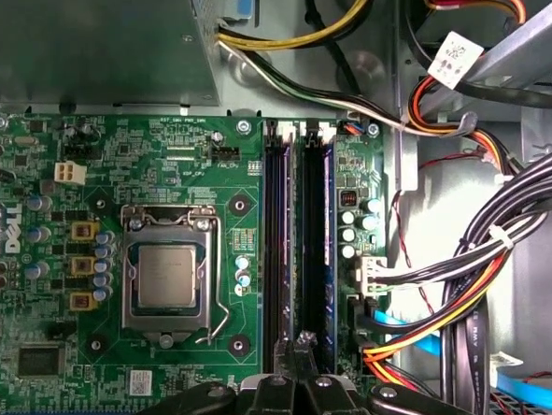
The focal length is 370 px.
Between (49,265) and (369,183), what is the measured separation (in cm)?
18.0

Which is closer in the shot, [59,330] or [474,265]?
[474,265]

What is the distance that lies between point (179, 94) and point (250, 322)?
12.8 centimetres

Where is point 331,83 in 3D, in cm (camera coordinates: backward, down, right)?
(-22.2, -7.4, 3.3)

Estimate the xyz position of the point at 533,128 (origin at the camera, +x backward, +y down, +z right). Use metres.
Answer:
(-0.170, -0.036, 0.119)

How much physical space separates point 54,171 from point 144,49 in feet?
0.278

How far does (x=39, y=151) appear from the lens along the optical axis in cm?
19.9

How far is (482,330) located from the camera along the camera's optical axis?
0.153 metres

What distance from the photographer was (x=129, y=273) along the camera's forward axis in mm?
192

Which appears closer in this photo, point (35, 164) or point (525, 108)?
point (525, 108)

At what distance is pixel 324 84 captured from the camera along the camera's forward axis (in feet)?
0.727

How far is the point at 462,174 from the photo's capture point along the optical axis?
9.01 inches

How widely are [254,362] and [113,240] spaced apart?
10.0cm

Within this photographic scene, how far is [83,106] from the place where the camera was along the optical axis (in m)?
0.211

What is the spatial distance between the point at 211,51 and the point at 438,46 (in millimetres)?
136

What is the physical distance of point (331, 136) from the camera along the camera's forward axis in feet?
0.610

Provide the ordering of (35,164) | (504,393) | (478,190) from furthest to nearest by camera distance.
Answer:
(478,190) > (35,164) > (504,393)

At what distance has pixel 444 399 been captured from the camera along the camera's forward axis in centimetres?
15.6

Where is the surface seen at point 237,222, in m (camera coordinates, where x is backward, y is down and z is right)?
(-0.203, 0.008, -0.021)

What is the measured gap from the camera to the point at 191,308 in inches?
7.61

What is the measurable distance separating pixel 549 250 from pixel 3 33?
303 millimetres

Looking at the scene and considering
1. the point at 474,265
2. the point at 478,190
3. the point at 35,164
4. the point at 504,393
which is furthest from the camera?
the point at 478,190

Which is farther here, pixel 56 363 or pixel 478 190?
pixel 478 190
